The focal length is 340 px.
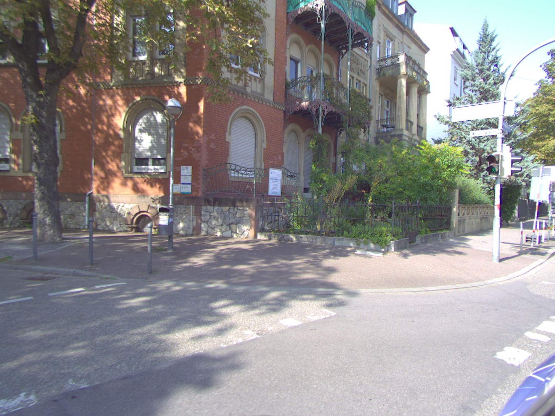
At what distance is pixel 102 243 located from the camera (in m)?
9.37

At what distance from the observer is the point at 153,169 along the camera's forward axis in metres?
12.4

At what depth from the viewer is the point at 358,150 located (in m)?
15.4

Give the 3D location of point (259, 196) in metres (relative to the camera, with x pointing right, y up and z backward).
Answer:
(-0.66, 0.42, -12.38)

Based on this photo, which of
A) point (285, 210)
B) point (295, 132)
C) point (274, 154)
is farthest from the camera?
point (295, 132)

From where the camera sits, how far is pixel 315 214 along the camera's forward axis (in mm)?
12680

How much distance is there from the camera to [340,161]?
19050mm

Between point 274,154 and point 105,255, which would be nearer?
point 105,255

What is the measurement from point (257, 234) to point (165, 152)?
4437 millimetres

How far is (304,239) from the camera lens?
10.8 metres

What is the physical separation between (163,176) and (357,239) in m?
6.87

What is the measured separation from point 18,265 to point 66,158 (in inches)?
285

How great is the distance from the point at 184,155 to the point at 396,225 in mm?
7261

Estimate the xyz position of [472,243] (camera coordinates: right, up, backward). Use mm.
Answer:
(6809, -1195, -12319)

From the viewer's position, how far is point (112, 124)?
40.5ft

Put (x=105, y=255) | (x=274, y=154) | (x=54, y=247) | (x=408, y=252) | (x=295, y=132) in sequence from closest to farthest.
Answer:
(x=105, y=255) < (x=54, y=247) < (x=408, y=252) < (x=274, y=154) < (x=295, y=132)

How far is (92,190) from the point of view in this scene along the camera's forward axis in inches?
492

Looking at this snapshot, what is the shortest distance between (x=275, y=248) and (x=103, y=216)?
23.0 ft

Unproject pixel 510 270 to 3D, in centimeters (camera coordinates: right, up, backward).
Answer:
(538, -139, -821)

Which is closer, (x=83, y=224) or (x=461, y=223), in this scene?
(x=83, y=224)

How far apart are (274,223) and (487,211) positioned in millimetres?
14429

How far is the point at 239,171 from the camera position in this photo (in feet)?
44.0
